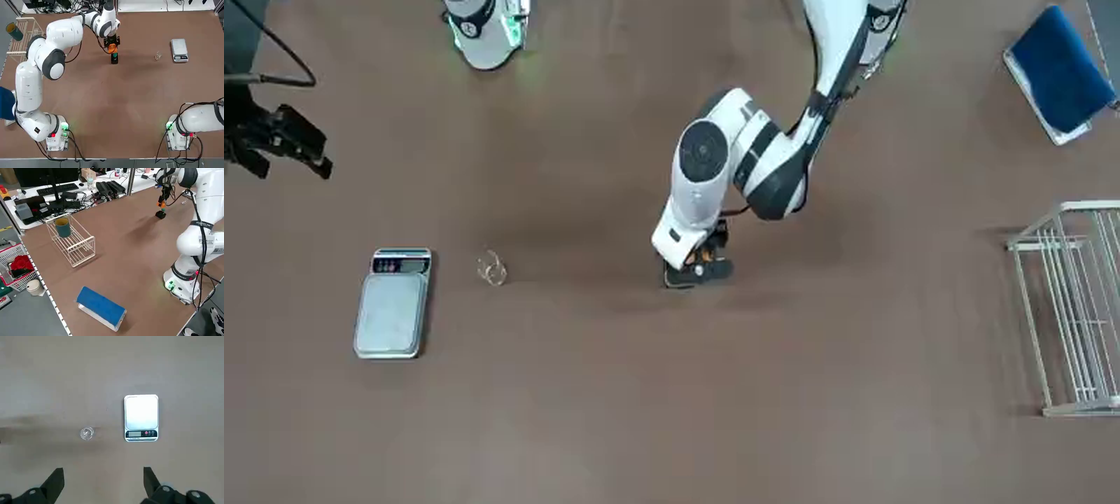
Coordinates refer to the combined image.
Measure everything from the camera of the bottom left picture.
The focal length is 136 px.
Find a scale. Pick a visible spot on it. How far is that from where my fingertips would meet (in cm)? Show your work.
Where the fingertips would meet: at (105, 468), depth ~ 15.6 cm
Scale: at (140, 418), depth ~ 57.4 cm
Forward = object depth - fingertip depth = 57.4 - 15.6 = 41.8 cm
Right of the fingertips ~ 12.9 cm
Down from the fingertips ~ -6.4 cm
Total distance = sqrt(forward**2 + right**2 + down**2) = sqrt(41.8**2 + 12.9**2 + (-6.4)**2) = 44.2 cm
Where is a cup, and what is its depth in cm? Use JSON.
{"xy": [86, 433], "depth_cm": 61.7}
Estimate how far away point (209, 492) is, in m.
0.632
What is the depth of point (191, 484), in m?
0.630
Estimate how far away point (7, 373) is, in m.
0.596
